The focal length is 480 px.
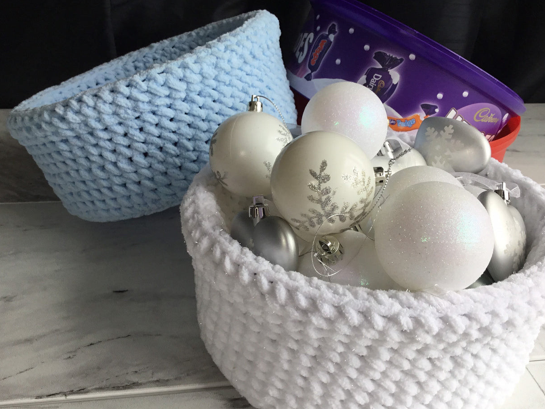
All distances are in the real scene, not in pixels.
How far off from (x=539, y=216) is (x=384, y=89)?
247mm

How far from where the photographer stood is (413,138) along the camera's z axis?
53 cm

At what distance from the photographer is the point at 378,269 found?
1.06ft

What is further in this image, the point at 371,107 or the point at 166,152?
the point at 166,152

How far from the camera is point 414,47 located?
1.69 feet

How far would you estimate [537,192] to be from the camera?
1.25ft

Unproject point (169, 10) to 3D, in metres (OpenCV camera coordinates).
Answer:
(-0.15, -0.29, 0.72)

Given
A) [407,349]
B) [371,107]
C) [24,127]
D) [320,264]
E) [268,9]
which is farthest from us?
[268,9]

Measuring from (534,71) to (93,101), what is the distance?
2.53ft

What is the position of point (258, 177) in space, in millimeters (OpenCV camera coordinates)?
(-11, -21, 367)

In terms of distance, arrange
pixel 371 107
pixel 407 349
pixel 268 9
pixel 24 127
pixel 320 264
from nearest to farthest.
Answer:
pixel 407 349, pixel 320 264, pixel 371 107, pixel 24 127, pixel 268 9

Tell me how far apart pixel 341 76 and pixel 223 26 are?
0.54ft

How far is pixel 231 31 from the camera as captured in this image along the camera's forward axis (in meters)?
0.55

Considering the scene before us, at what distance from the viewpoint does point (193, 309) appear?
1.44 feet

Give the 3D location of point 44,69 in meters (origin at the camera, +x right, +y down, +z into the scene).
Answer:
(-0.33, -0.20, 0.70)

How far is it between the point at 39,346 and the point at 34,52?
465mm

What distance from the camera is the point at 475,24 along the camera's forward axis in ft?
2.51

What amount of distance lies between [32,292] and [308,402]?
0.98ft

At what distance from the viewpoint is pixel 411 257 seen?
281 millimetres

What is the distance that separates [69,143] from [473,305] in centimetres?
38

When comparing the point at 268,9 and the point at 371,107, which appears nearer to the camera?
the point at 371,107

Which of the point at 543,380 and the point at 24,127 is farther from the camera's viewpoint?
the point at 24,127

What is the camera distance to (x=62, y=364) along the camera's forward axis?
0.38 m
